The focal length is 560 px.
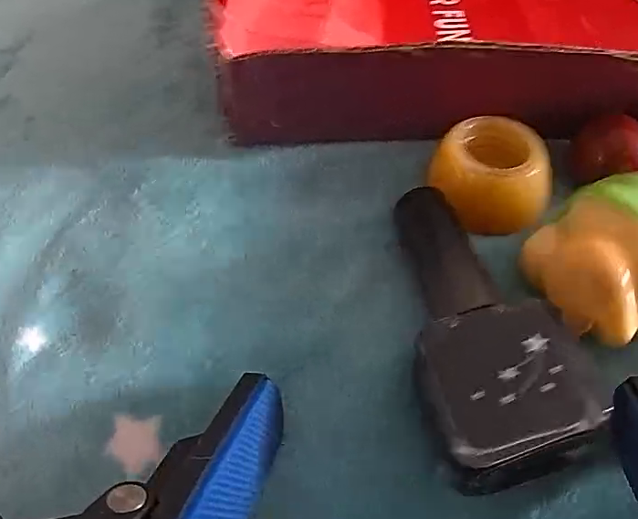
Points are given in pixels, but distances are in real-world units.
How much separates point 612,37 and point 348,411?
19.8 cm

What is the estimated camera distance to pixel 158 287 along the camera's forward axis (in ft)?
0.493

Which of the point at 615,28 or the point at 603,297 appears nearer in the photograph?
the point at 603,297

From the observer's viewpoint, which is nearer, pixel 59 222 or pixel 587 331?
pixel 587 331

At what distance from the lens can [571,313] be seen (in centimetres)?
11.2

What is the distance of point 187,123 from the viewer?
0.650 ft

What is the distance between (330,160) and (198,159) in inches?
1.77

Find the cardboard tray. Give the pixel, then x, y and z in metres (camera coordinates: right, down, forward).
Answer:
(540, 94), at (0.064, -0.049, 0.151)

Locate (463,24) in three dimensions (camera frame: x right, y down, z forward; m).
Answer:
(0.059, -0.101, 0.222)

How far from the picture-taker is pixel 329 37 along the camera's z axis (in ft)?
0.637

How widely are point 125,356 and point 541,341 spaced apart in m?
0.100

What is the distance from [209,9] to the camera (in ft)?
0.465

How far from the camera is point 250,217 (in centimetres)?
16.3

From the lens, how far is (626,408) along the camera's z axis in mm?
94

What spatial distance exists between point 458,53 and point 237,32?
2.69 inches

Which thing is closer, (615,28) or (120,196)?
(120,196)

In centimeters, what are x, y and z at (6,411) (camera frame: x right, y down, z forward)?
(-8.4, 3.9, 12.9)

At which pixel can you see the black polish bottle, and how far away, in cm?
(495, 350), 11.0 cm

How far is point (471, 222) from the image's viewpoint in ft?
0.491
